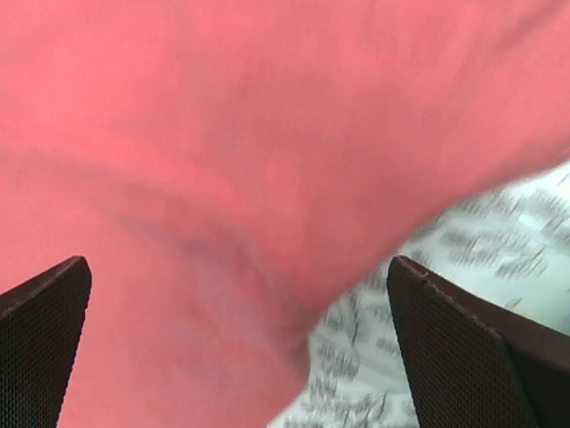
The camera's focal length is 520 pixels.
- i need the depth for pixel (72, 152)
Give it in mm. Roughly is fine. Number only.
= 225
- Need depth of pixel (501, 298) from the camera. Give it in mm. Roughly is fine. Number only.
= 206
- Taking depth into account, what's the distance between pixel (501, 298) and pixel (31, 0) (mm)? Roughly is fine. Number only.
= 227
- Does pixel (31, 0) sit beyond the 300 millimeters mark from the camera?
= no
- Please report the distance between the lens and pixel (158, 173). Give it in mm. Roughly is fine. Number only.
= 220
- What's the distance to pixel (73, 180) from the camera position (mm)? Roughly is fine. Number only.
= 228
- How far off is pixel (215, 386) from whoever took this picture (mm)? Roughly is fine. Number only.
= 240
